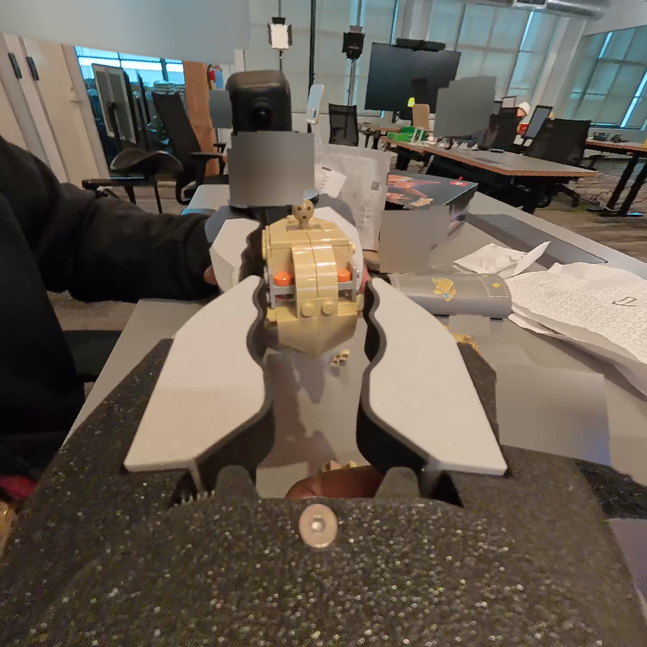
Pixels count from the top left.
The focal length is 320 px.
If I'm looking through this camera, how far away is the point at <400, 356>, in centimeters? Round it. Approximately 9 cm.
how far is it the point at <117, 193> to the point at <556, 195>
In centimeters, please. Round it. Approximately 565 cm.
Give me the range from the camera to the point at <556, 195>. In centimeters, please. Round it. Approximately 474 cm.
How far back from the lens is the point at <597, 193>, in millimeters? Approximately 4532 mm.
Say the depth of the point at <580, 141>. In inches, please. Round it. Approximately 104 in.
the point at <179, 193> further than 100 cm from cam Yep.
